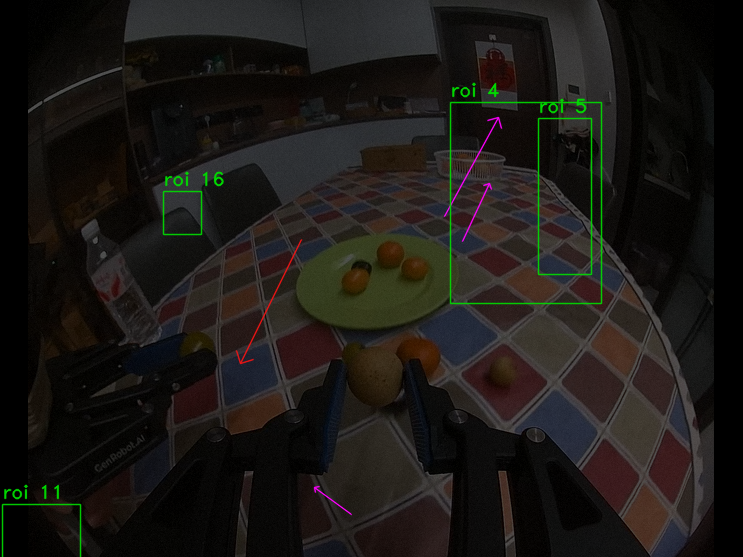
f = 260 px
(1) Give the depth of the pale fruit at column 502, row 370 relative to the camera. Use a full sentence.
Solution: The depth of the pale fruit at column 502, row 370 is 20.8 centimetres.
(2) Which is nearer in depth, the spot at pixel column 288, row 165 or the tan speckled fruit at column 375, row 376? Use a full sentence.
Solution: Comparing the spot at pixel column 288, row 165 with the tan speckled fruit at column 375, row 376, the nearer to the camera is the tan speckled fruit at column 375, row 376.
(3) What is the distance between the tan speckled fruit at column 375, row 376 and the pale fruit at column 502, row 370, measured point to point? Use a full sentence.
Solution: The distance from the tan speckled fruit at column 375, row 376 to the pale fruit at column 502, row 370 is 15.0 centimetres.
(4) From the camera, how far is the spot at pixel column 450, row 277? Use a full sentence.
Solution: The spot at pixel column 450, row 277 appears at a camera distance of 33.0 centimetres.
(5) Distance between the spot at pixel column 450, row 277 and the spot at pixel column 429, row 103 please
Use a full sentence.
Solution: The straight-line distance between the spot at pixel column 450, row 277 and the spot at pixel column 429, row 103 is 206.8 centimetres.
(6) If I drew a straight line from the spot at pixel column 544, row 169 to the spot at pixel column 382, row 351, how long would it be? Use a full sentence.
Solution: Measured point to point, the spot at pixel column 544, row 169 and the spot at pixel column 382, row 351 are 257.8 centimetres apart.
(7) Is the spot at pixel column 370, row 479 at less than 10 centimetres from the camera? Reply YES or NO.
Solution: NO.
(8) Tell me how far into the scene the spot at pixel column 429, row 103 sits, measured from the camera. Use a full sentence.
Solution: The camera sees the spot at pixel column 429, row 103 at a depth of 168.4 centimetres.
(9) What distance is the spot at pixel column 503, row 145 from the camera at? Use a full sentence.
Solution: The camera is separated from the spot at pixel column 503, row 145 by 189.4 centimetres.
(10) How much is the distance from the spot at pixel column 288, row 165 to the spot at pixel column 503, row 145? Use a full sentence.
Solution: Going straight from the spot at pixel column 288, row 165 to the spot at pixel column 503, row 145 covers 183.0 centimetres.
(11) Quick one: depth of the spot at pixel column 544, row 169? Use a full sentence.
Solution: The range from the camera to the spot at pixel column 544, row 169 is 183.8 centimetres.
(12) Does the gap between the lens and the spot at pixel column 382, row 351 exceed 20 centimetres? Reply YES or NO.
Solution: NO.
